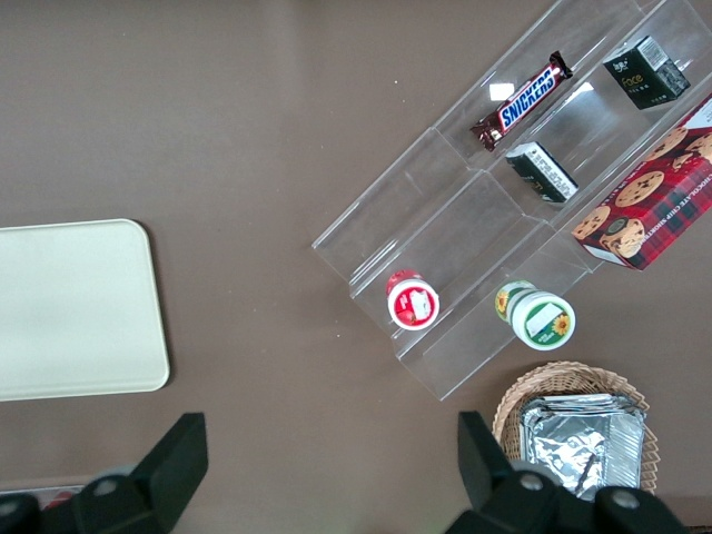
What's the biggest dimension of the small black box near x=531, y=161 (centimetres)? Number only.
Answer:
7.8
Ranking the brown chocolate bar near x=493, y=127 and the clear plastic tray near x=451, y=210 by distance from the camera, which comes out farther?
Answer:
clear plastic tray
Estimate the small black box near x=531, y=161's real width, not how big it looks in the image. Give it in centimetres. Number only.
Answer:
3.7
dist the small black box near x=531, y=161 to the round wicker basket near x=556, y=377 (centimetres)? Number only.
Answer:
33.4
